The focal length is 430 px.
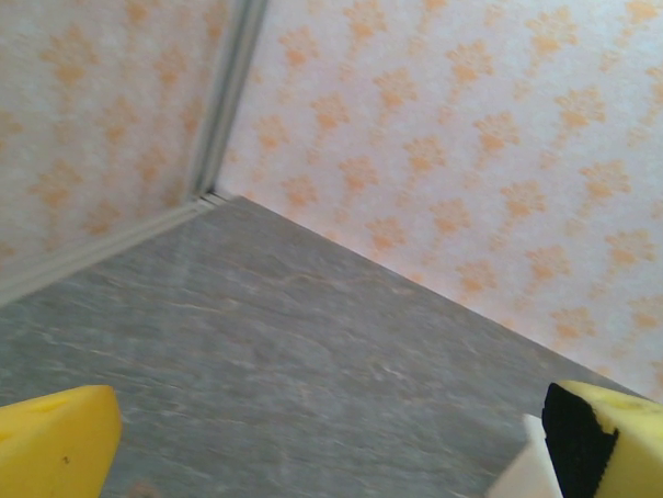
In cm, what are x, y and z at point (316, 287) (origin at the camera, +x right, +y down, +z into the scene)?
(-1.8, 4.5, 49.8)

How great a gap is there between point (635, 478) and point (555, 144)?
0.546 meters

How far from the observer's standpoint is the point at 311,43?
1.883 feet

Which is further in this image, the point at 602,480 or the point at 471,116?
the point at 471,116

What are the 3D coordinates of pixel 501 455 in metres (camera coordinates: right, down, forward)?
(0.146, 0.177, 0.370)

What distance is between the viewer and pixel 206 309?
390 millimetres

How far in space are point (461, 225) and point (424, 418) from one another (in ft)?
0.984

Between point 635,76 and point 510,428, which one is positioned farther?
point 635,76

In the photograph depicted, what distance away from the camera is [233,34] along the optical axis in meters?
0.563

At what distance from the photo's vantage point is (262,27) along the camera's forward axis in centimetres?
58.2

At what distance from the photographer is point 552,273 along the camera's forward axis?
1.910 ft

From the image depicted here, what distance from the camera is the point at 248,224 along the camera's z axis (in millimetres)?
571

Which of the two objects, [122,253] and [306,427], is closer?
[306,427]

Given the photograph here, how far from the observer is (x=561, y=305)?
0.591 meters

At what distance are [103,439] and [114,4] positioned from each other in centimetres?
42.1

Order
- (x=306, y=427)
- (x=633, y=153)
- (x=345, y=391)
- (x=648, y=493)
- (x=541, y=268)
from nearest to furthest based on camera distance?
(x=648, y=493)
(x=306, y=427)
(x=345, y=391)
(x=633, y=153)
(x=541, y=268)

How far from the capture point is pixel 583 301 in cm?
58.2

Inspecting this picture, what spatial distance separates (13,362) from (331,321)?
27.1cm

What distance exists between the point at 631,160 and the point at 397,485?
46.7 centimetres

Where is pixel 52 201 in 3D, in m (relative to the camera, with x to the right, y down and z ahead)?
(-0.278, -0.047, 0.420)

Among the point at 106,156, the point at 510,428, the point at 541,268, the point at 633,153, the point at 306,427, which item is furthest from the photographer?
the point at 541,268

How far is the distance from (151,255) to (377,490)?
0.979 feet

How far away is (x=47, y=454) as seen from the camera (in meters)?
0.072
